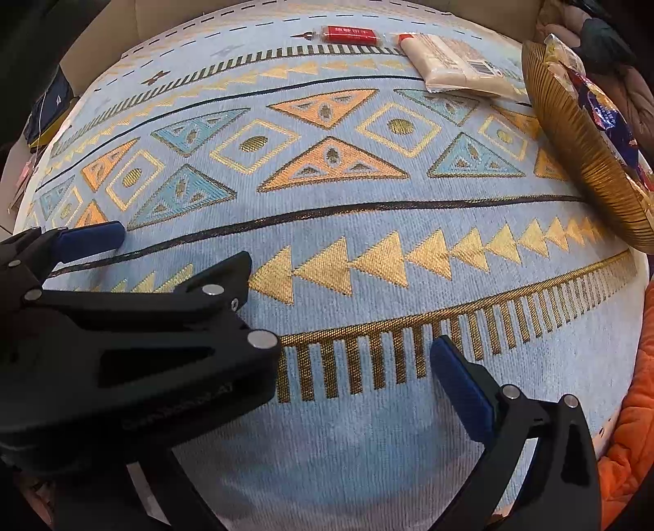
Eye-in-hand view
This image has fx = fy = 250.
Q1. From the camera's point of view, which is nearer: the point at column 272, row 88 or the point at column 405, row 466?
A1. The point at column 405, row 466

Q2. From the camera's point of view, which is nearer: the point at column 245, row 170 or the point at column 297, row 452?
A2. The point at column 297, row 452

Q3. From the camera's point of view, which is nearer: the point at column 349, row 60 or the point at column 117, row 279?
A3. The point at column 117, row 279

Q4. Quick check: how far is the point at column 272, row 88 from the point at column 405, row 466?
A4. About 257 mm

